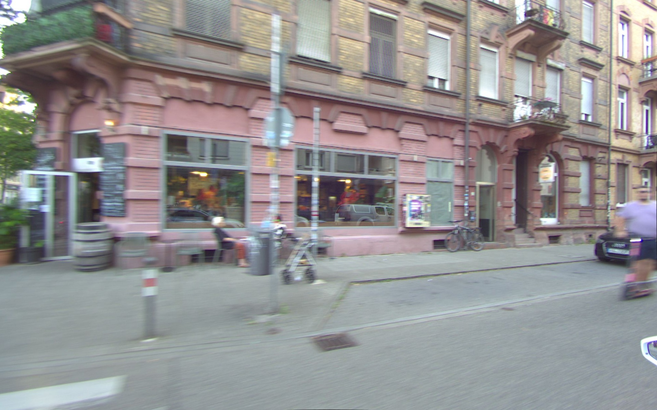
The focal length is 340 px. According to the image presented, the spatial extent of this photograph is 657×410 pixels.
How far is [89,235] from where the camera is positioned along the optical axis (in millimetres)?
6910

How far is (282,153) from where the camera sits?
923 centimetres

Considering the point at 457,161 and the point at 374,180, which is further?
the point at 374,180

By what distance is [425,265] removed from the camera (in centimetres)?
828

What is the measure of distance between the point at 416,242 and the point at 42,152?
1063 cm

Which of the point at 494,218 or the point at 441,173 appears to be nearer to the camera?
the point at 441,173

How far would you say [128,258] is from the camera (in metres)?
7.43

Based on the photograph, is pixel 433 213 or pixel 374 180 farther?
pixel 374 180

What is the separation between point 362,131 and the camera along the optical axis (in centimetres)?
1031

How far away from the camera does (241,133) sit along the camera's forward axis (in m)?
8.57

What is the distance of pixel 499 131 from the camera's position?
12755mm

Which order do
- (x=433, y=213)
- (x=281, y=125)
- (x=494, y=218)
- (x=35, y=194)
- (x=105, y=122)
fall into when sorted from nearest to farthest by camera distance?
(x=281, y=125), (x=105, y=122), (x=35, y=194), (x=433, y=213), (x=494, y=218)

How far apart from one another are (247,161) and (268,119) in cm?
387

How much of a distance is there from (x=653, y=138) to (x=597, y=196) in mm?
4488

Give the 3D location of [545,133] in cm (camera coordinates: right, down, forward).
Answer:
(846, -282, 1330)

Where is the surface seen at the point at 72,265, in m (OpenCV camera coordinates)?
(-5.47, 1.18, 7.12)

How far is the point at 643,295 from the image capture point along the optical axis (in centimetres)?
613

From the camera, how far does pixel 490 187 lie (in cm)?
1331

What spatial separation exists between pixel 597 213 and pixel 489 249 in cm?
884

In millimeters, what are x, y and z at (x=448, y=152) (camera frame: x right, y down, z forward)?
(4172, -1877, 11938)

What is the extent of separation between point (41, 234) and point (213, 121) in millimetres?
4718

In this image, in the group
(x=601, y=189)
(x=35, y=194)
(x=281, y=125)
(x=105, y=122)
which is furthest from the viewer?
(x=601, y=189)

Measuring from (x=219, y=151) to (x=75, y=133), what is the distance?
4872 mm
